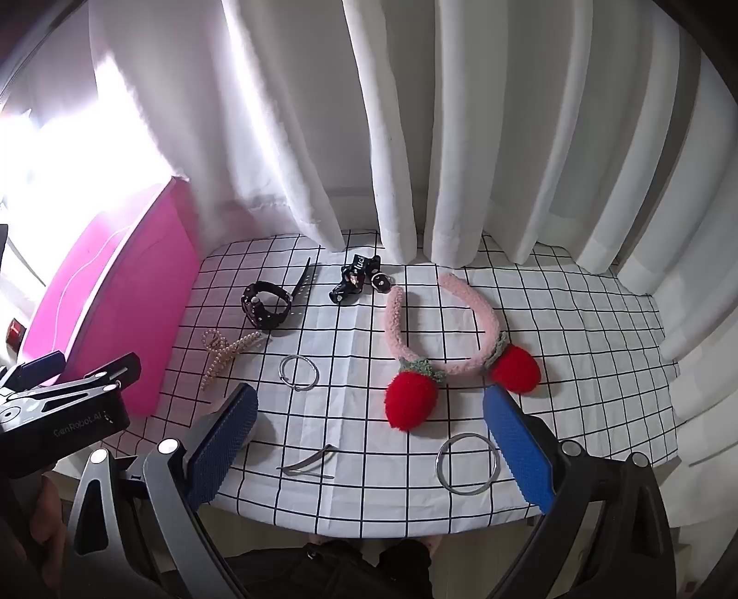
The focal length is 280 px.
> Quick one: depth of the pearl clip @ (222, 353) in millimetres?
333 mm
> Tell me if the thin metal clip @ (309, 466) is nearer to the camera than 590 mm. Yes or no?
yes
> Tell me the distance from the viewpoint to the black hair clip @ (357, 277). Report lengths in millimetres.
398 mm
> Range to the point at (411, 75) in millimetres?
262 mm
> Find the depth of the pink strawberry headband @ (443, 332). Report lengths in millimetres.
365 mm
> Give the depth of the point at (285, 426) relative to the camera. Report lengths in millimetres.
306 mm
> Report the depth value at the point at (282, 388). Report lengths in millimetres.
333 mm
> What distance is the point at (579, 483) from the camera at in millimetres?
49 mm
